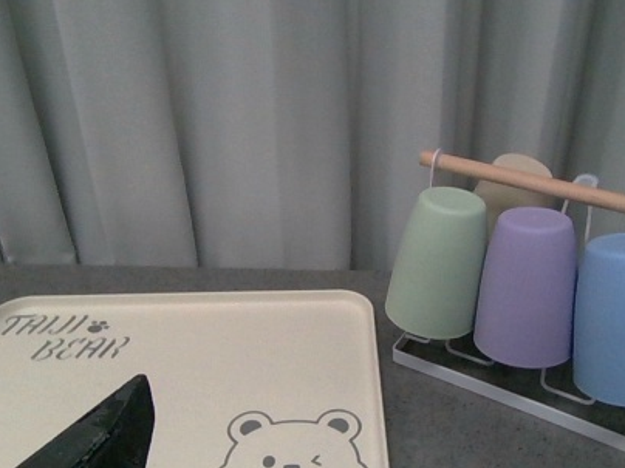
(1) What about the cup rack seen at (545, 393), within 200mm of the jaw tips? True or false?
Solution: false
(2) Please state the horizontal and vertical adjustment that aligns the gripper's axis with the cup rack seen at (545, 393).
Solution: right by 157mm, then down by 286mm
